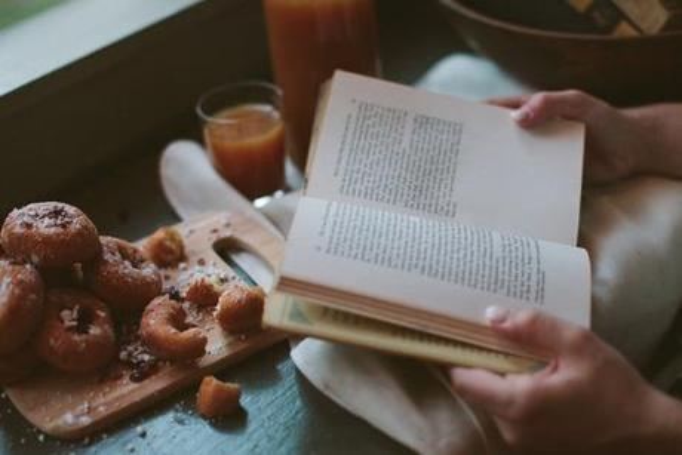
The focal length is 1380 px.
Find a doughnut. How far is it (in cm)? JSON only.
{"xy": [74, 331], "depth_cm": 82.6}
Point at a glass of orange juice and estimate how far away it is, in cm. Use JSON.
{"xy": [245, 135], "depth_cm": 102.4}
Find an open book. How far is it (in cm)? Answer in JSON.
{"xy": [430, 226], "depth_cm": 84.3}
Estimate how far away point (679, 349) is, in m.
0.941
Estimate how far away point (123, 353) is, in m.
0.847
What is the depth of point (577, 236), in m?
0.891
